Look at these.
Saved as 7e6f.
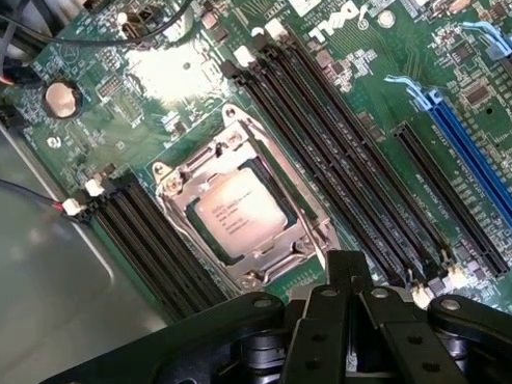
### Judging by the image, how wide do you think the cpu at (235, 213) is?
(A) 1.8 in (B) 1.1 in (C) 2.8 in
A

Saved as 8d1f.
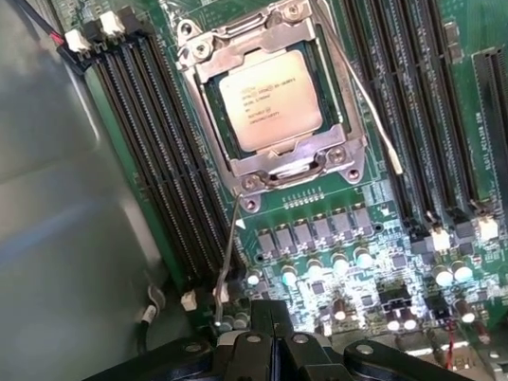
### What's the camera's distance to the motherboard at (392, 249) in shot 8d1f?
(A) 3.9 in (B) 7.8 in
B

